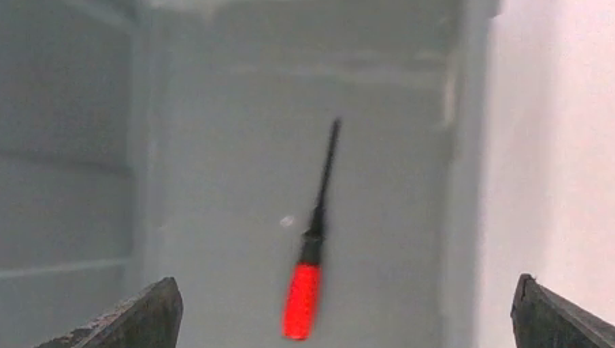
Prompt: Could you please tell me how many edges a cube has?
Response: Twelve edges

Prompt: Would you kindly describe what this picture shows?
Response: A screwdriver with a red and black handle lies in a grey bin, with dark gripper fingertips visible at the lower corners.

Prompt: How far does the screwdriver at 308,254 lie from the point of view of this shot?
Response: around 44.1cm

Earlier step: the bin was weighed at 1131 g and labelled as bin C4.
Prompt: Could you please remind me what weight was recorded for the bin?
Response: 1131 g

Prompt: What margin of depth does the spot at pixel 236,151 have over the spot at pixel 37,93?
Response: around 8.6cm

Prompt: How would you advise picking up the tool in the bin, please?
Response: Grip it firmly by the handle

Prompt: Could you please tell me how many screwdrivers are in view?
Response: One

